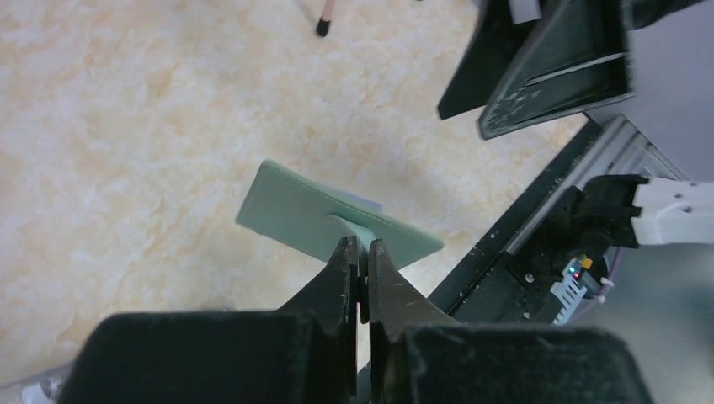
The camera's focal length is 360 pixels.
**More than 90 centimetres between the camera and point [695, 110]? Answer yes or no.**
No

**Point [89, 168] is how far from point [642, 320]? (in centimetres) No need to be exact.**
About 79 centimetres

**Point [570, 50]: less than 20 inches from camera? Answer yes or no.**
Yes

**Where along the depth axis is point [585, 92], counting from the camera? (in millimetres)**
About 206 millimetres

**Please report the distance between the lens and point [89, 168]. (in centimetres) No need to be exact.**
About 43 centimetres

